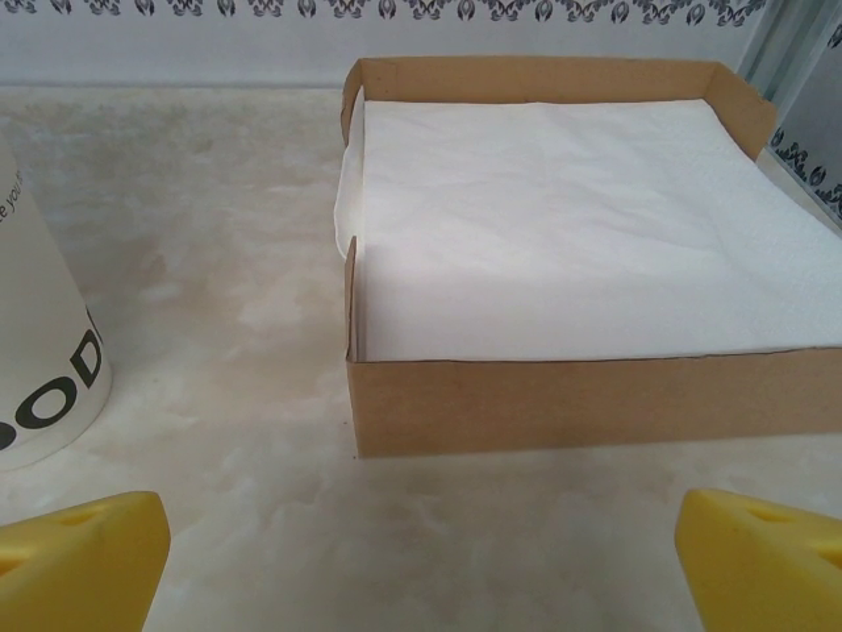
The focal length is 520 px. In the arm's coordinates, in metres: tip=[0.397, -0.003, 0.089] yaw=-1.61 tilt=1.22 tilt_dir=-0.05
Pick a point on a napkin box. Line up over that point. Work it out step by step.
Napkin box: pixel (554, 395)
Where the gripper would land: (420, 630)
Error right in the picture ≈ 0.043 m
Error up in the picture ≈ 0.058 m
Picture right, in the arm's axes = (cos(yaw), sin(yaw)) = (cos(-1.61), sin(-1.61)) = (-0.039, -0.999)
Picture up, in the arm's axes = (-sin(yaw), cos(yaw)) = (0.999, -0.039)
Move = error right · picture right + error up · picture up = 0.043 · (-0.039, -0.999) + 0.058 · (0.999, -0.039) = (0.056, -0.045) m
Target = tip + move = (0.397, -0.003) + (0.056, -0.045) = (0.453, -0.048) m
Distance to move = √(0.056² + (-0.045)²) = 0.072 m
Lined up to begin with (within 0.02 m)? 0.072 ≥ 0.02, so no
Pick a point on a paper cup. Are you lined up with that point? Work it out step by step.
Paper cup: pixel (40, 356)
Where the gripper would land: (420, 630)
Error right in the picture ≈ -0.118 m
Error up in the picture ≈ 0.064 m
Picture right, in the arm's axes = (cos(yaw), sin(yaw)) = (cos(-1.61), sin(-1.61)) = (-0.039, -0.999)
Picture up, in the arm's axes = (-sin(yaw), cos(yaw)) = (0.999, -0.039)
Move = error right · picture right + error up · picture up = -0.118 · (-0.039, -0.999) + 0.064 · (0.999, -0.039) = (0.069, 0.115) m
Target = tip + move = (0.397, -0.003) + (0.069, 0.115) = (0.466, 0.112) m
Distance to move = √(0.069² + 0.115²) = 0.134 m
Lined up (within 0.02 m)? 0.134 ≥ 0.02, so no
